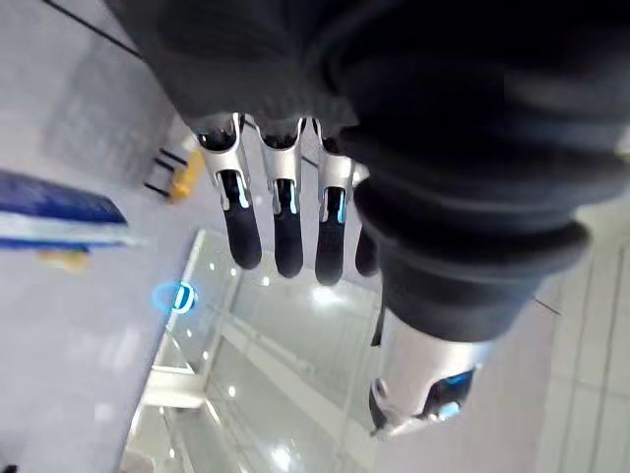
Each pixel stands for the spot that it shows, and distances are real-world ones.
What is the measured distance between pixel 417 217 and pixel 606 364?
1.65 meters

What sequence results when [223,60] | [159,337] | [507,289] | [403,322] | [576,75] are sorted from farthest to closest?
[159,337]
[403,322]
[507,289]
[223,60]
[576,75]

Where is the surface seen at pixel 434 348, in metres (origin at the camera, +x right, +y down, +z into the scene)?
(0.056, 0.051, 0.150)

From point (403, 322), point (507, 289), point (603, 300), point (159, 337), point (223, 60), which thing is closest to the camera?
point (223, 60)

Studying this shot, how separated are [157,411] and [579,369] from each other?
1586mm

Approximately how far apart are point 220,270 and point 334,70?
47.2cm

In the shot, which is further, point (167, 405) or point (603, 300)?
point (603, 300)

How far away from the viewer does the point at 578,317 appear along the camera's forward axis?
51.57 inches

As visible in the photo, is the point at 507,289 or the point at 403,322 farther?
the point at 403,322

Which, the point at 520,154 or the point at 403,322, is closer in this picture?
the point at 520,154

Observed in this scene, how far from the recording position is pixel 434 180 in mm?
68

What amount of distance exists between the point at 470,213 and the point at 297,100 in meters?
0.06

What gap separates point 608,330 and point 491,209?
5.405 feet

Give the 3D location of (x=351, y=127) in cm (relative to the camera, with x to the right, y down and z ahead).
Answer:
(0.7, -3.1, 7.7)

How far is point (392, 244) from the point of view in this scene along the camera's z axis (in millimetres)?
93

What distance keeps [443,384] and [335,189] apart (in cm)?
16.4

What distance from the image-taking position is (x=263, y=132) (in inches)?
4.59

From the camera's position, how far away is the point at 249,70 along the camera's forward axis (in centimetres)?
7.7

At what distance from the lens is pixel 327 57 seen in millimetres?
66

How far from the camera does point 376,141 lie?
0.07m

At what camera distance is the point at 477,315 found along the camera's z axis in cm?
12.2

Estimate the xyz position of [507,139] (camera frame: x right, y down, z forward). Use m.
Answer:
(0.038, -0.022, 0.062)

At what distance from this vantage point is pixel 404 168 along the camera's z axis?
0.229 feet
